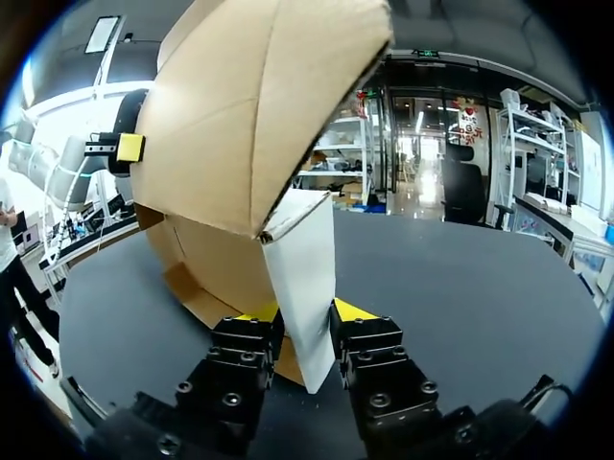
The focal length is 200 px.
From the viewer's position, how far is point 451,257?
10.73 inches

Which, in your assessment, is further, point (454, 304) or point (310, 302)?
point (454, 304)

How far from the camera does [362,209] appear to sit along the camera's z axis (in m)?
2.402

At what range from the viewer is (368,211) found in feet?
8.038

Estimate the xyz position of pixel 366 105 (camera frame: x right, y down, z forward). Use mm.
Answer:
(736, -1581, 2138)

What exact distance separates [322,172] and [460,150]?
176.1 cm

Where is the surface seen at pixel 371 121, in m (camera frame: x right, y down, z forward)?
(0.832, -1.447, 2.307)

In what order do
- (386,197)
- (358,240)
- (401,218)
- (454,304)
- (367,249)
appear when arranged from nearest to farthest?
(454,304), (367,249), (358,240), (401,218), (386,197)

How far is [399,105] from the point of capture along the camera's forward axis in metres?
3.564

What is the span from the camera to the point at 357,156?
101.01 inches

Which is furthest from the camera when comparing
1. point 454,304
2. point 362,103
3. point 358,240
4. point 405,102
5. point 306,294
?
point 405,102

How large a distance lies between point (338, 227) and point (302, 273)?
14.85 inches

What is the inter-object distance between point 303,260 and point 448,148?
1.912 m

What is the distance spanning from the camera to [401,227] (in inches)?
16.46

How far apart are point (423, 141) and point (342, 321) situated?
4.653 metres

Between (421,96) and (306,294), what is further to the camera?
(421,96)

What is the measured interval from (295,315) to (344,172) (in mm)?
2564

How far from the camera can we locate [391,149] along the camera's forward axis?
230.7 cm

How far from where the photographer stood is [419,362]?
4.77 inches

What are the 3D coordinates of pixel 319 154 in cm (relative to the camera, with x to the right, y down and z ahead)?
(16.0, -109.9, 279.2)

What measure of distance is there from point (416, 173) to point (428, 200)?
814mm

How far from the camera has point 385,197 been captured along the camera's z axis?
2.495 meters

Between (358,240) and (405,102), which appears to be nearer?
(358,240)
